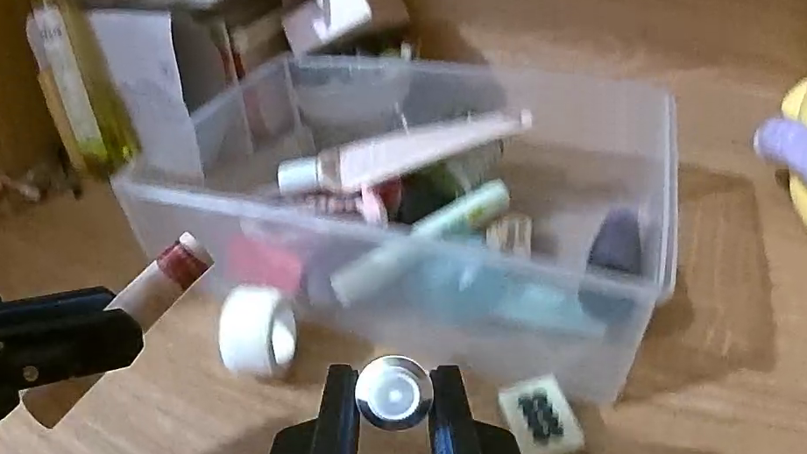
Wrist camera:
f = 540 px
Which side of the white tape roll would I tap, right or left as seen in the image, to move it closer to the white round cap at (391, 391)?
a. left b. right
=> a
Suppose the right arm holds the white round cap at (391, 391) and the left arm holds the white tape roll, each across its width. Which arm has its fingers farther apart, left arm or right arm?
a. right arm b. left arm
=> b
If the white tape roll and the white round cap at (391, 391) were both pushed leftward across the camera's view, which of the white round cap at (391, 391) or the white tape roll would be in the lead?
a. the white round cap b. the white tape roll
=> b
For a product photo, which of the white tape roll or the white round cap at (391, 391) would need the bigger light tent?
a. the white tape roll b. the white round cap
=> a
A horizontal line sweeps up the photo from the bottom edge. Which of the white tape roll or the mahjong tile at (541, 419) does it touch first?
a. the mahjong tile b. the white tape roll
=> a
